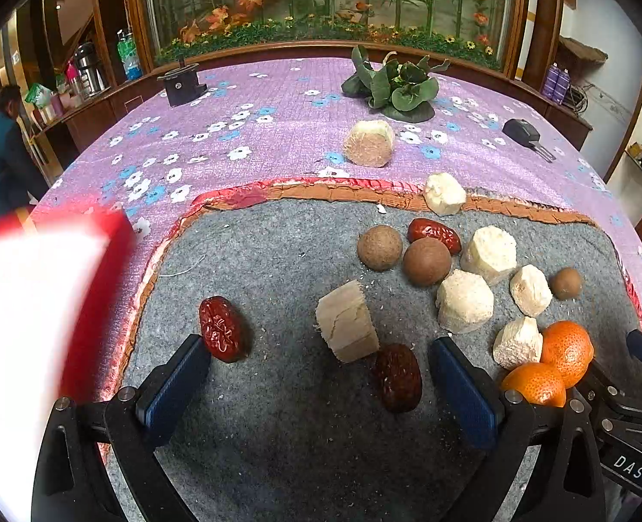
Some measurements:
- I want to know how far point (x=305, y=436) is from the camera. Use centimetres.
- About 8.6 centimetres
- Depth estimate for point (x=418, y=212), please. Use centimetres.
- About 15.5 centimetres
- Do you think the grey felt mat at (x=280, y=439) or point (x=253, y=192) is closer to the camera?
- The grey felt mat at (x=280, y=439)
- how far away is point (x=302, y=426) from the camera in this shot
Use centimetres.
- About 8.8 centimetres
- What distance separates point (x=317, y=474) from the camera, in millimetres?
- About 76 millimetres
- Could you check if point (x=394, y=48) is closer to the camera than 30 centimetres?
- No
